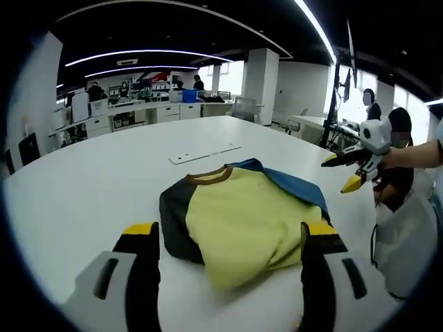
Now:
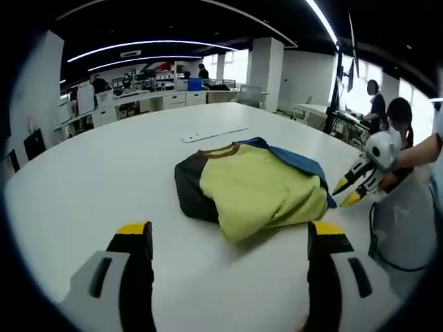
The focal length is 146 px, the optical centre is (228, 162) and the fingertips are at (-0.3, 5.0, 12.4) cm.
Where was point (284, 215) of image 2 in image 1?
[281, 259]
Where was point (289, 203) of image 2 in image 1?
[287, 245]
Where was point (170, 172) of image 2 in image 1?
[155, 202]
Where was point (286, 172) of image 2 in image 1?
[283, 201]
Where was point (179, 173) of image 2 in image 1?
[164, 204]
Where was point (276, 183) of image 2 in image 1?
[271, 216]
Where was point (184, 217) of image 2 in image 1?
[169, 256]
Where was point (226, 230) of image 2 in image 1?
[213, 282]
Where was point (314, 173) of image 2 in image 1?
[315, 203]
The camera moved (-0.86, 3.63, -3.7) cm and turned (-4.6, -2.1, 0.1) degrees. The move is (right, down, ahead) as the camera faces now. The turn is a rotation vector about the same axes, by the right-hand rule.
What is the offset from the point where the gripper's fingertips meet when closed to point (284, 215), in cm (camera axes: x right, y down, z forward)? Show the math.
In image 1: (281, 259)
Lens distortion: too large to triangulate
Depth by eye ≈ 21.0 cm
Right of the camera ≈ 9.1 cm
Down from the camera ≈ 8.5 cm
From the fingertips = (right, down, depth) − fingertips = (9.1, 8.5, 21.0) − (-0.3, 5.0, 12.4) = (9.4, 3.5, 8.6) cm
Would the fingertips close on that exact spot? no
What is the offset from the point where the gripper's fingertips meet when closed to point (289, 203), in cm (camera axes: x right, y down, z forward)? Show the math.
In image 1: (287, 245)
Lens distortion: too large to triangulate
Depth by eye ≈ 21.1 cm
Right of the camera ≈ 9.8 cm
Down from the camera ≈ 6.6 cm
From the fingertips = (right, down, depth) − fingertips = (9.8, 6.6, 21.1) − (-0.3, 5.0, 12.4) = (10.1, 1.6, 8.7) cm
Would the fingertips close on that exact spot? no
